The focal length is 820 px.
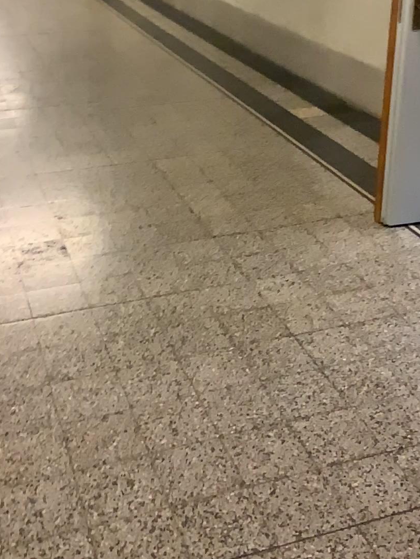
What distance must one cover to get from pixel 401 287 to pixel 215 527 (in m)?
1.35

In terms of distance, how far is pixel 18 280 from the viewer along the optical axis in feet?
10.1

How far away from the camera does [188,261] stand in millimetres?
3214

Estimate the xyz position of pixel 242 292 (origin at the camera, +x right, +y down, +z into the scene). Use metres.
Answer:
(0.12, 0.04, 3.00)

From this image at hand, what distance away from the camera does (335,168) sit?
4072 millimetres

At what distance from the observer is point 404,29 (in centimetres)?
310

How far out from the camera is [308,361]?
261 centimetres

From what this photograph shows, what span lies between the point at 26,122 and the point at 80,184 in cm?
99

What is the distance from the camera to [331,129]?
4539 millimetres

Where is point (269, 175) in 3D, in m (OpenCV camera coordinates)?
(0.29, -0.51, 3.99)

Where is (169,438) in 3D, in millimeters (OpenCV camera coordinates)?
(-111, 427, 2290)

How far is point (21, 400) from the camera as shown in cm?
244

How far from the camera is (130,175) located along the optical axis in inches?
157

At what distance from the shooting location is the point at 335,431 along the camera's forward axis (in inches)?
91.1
